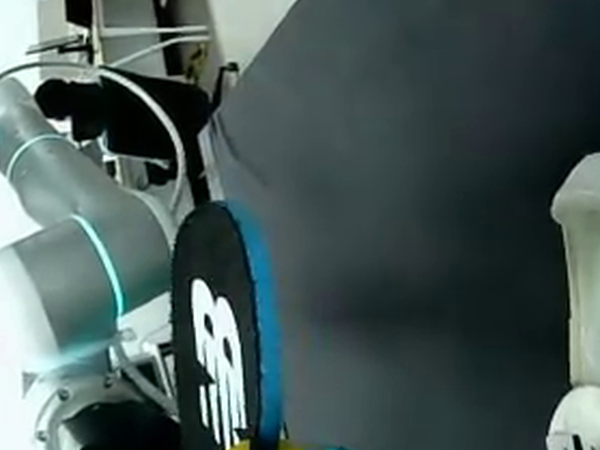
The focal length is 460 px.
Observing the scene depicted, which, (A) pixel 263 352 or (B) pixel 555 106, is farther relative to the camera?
(B) pixel 555 106

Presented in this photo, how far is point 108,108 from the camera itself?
6.155ft

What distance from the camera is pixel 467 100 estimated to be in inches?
14.87

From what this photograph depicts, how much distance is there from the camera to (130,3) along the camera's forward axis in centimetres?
326.9

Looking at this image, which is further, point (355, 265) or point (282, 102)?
point (282, 102)

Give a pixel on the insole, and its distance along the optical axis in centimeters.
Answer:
[222,334], 11.9 centimeters

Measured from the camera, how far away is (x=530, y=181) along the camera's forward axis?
0.336 m

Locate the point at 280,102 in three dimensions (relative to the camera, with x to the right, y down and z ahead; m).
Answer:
(-0.027, -0.185, 0.667)

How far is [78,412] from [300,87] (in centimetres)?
49.7

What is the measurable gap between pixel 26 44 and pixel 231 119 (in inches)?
120.77

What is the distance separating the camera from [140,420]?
23.2 cm

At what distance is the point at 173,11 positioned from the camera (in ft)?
11.486

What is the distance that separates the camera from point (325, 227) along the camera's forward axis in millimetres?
617

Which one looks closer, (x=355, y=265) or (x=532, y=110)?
(x=532, y=110)

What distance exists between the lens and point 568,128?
29.5cm

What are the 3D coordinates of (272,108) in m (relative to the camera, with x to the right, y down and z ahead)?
(-0.042, -0.181, 0.691)

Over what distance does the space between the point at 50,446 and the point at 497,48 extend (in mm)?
453

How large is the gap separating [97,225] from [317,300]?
0.390m
